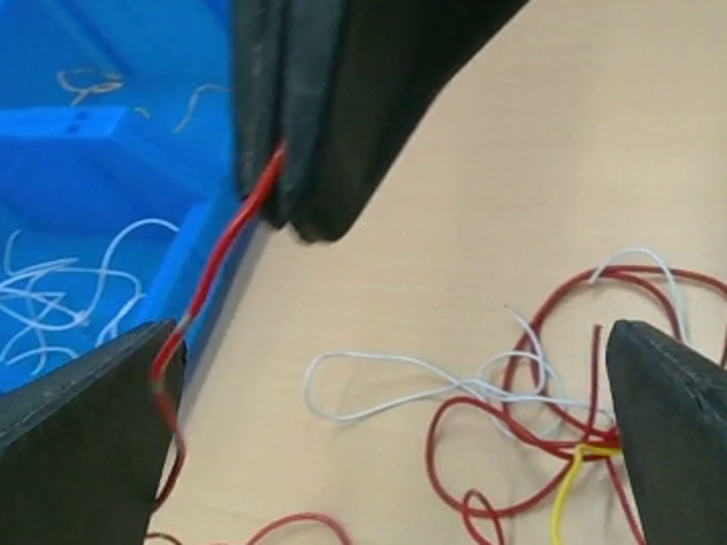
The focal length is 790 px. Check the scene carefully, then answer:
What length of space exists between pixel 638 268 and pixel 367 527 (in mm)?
183

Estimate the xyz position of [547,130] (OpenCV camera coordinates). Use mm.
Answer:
(109, -84, 459)

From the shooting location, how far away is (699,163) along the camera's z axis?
40.7 centimetres

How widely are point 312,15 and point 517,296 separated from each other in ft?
1.094

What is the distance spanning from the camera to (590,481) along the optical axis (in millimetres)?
349

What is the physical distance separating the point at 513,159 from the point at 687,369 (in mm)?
360

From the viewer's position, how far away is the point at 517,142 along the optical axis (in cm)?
46.3

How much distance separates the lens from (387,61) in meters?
0.099

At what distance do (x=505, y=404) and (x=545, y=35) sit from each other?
0.251 metres

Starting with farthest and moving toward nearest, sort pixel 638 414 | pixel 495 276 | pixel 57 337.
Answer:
pixel 57 337 → pixel 495 276 → pixel 638 414

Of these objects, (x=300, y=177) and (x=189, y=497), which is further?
(x=189, y=497)

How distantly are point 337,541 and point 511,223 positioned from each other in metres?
0.189

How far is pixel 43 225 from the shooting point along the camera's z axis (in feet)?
1.930

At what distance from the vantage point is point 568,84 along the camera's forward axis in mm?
471

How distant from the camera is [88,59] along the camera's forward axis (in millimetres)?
638

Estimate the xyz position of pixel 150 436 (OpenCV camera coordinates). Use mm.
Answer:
(-36, 28, 138)

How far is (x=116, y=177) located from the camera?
0.472 metres

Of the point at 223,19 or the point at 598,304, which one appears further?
the point at 223,19

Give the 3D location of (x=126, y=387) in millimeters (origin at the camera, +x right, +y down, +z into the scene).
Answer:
(-36, 18, 126)

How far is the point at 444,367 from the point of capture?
40.8 centimetres

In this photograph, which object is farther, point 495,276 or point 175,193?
point 175,193

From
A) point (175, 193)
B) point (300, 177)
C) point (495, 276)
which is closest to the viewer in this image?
point (300, 177)

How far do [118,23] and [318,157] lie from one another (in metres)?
0.562
